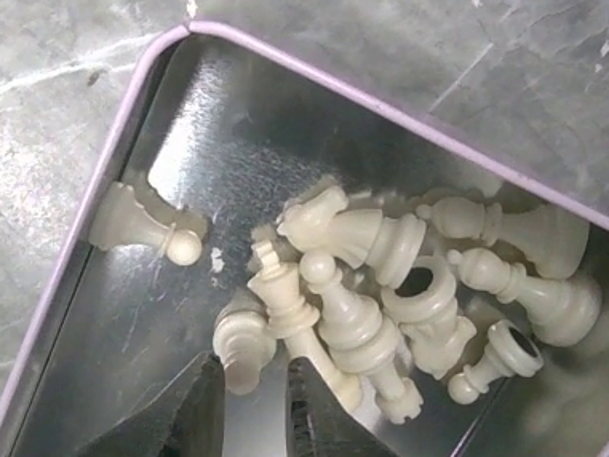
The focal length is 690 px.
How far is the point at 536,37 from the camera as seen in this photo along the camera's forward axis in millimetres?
166

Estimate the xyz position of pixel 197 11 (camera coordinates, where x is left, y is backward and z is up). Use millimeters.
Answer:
(24, -157, 48)

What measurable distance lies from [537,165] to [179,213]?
0.089 m

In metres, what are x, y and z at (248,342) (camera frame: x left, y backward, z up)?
(0.013, -0.163, -0.027)

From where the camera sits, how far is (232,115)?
0.160 m

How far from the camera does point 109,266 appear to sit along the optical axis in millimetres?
168

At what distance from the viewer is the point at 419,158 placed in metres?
0.167

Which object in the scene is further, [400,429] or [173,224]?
[400,429]

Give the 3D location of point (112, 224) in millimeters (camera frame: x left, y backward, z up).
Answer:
(43, -153, 1)

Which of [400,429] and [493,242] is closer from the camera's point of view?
[493,242]

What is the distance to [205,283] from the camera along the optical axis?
17.1 centimetres

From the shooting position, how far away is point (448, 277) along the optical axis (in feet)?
0.524

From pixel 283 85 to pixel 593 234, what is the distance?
0.263 feet

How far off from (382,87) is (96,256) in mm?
80

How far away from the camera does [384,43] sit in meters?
0.163

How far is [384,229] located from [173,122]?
5.4 cm

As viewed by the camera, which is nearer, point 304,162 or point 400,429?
point 304,162

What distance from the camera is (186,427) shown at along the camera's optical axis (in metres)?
0.099

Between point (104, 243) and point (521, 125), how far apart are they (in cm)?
10.3

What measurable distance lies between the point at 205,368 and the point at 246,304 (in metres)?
0.041

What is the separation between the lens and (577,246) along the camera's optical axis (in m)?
0.159
